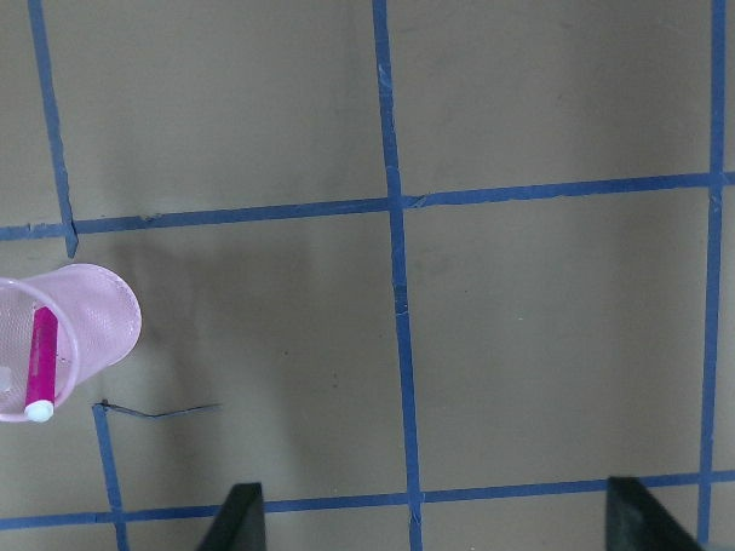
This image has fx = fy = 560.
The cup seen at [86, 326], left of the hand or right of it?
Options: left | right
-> left
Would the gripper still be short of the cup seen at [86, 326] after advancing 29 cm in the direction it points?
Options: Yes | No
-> No
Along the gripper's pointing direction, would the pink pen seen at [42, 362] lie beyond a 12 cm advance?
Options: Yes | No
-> Yes
